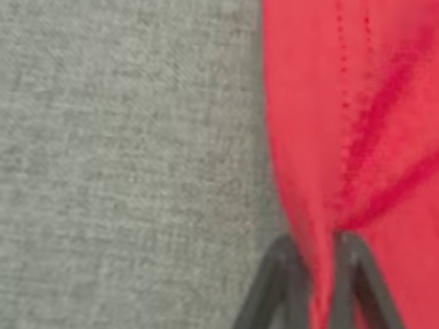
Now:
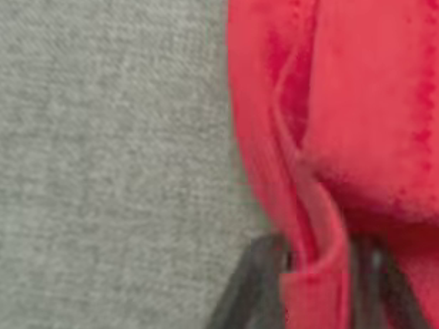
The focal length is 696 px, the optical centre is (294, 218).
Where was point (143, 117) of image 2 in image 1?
out of view
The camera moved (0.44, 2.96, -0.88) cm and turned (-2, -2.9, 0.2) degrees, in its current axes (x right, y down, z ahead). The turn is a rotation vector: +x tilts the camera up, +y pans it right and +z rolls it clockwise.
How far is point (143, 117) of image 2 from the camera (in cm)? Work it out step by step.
Match in image 1: out of view, so can't triangulate
Depth by eye ≈ 11.0 cm
